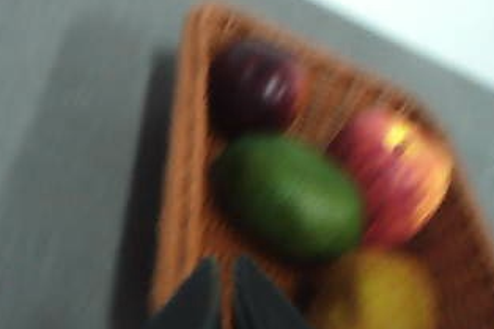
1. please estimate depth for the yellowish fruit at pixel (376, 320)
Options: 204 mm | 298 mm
298 mm
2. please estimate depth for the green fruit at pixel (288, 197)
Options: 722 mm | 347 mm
347 mm
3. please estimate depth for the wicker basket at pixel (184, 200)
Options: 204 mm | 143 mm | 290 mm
290 mm
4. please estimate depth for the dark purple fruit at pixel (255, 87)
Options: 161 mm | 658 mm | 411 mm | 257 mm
411 mm
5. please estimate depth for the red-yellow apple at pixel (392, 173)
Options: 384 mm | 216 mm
384 mm
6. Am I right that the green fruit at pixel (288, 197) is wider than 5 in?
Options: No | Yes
No
